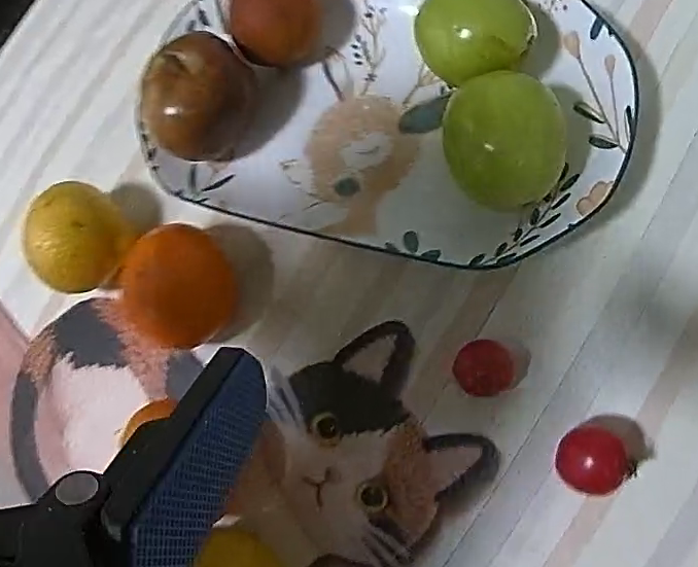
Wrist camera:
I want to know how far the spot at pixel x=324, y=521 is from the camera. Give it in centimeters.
~29.8 centimetres.

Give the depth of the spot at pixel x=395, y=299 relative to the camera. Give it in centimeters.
~30.8 centimetres.

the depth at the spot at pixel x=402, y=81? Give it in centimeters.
~32.4 centimetres.

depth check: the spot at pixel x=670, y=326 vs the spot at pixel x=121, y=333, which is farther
The spot at pixel x=121, y=333.

